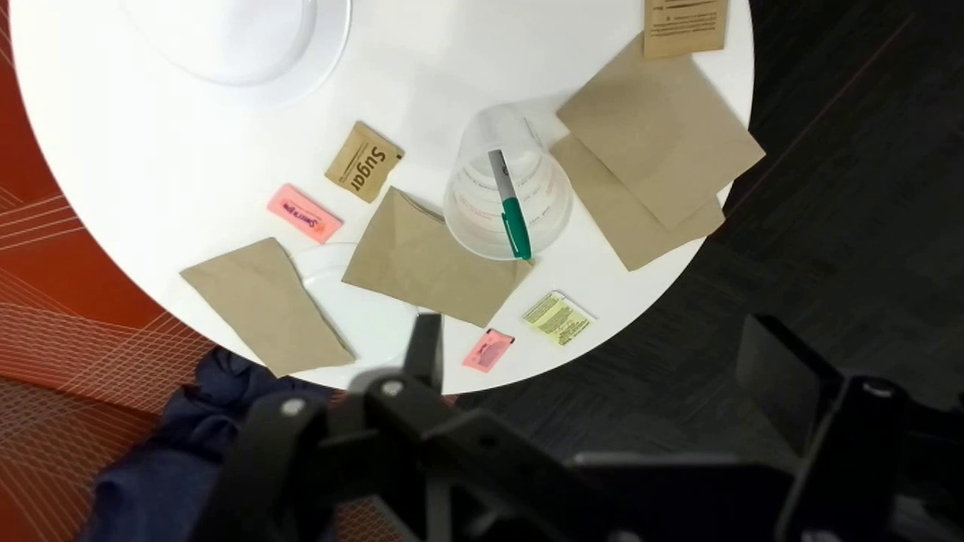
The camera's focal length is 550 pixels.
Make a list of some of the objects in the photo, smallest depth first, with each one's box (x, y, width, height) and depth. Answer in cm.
1. green marker: [489, 150, 43, 110]; 41.9 cm
2. white plastic lid: [120, 0, 230, 105]; 42.5 cm
3. clear plastic cup: [443, 105, 130, 155]; 45.0 cm
4. brown paper napkin: [558, 37, 206, 192]; 47.4 cm
5. brown sugar packet: [325, 121, 79, 81]; 48.3 cm
6. pink sweetener packet: [267, 184, 76, 59]; 50.4 cm
7. brown paper napkin: [343, 187, 188, 140]; 53.9 cm
8. brown paper napkin: [551, 136, 173, 135]; 54.0 cm
9. brown paper napkin: [181, 239, 172, 137]; 55.6 cm
10. white plastic lid: [293, 243, 125, 122]; 58.9 cm
11. yellow sweetener packet: [523, 291, 70, 55]; 60.6 cm
12. pink sweetener packet: [462, 329, 53, 44]; 62.6 cm
13. dark blue cloth: [76, 348, 255, 194]; 86.3 cm

